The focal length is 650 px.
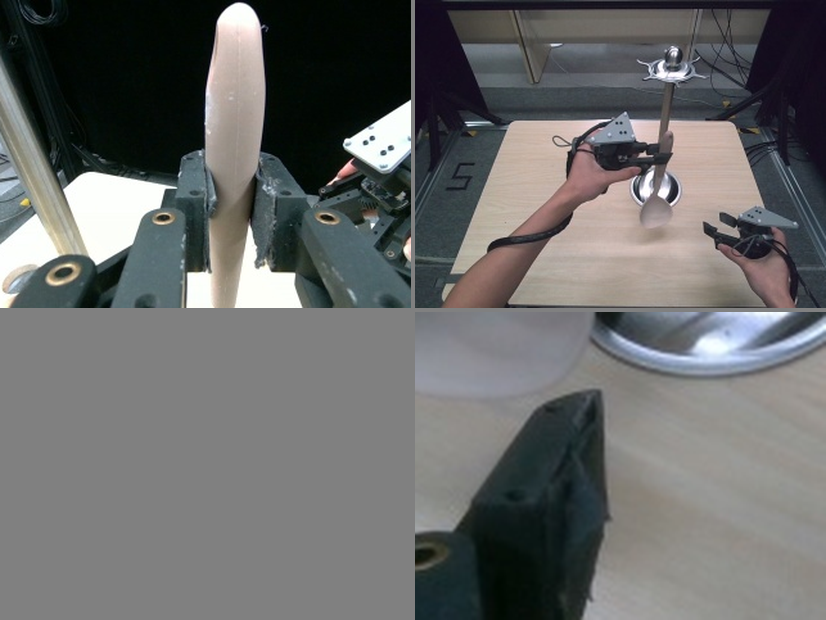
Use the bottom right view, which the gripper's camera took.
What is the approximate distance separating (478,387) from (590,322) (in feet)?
0.139

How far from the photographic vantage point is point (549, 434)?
87mm

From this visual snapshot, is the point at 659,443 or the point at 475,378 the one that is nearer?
the point at 475,378

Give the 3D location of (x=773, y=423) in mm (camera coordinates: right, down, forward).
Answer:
(60, -17, 246)

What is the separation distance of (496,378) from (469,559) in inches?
5.75

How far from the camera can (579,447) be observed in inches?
3.46

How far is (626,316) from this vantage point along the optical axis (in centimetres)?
28.8

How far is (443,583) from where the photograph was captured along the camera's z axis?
6.6 cm

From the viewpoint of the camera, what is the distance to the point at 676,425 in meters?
0.255

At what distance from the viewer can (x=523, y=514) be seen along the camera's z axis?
0.236 ft

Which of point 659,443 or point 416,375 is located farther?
point 659,443

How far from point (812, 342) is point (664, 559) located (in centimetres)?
11.0

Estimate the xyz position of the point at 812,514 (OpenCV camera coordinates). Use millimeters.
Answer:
(67, 17, 221)

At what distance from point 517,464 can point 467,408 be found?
0.212 m

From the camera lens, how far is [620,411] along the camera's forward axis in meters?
0.265

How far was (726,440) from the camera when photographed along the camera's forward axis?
0.807 feet

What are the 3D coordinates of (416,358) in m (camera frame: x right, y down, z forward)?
(-0.063, -0.034, 0.205)

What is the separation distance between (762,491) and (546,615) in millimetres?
166

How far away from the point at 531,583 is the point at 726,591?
0.149 metres

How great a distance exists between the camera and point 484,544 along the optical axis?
0.243 ft
